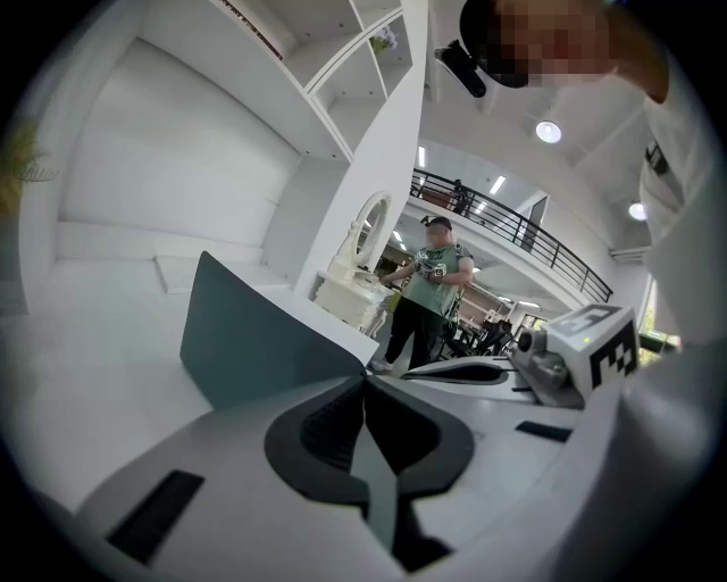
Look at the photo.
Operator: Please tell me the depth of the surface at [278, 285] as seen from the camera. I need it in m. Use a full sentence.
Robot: The surface at [278, 285] lies at roughly 0.563 metres from the camera.
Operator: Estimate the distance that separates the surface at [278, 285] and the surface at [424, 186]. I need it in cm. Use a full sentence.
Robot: The segment joining the surface at [278, 285] and the surface at [424, 186] has a length of 474.8 centimetres.
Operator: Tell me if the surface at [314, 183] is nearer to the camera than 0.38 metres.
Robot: No.
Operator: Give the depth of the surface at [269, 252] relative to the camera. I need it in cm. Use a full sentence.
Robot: The surface at [269, 252] is at a depth of 65.0 centimetres.
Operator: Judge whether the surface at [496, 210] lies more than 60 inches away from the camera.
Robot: Yes.
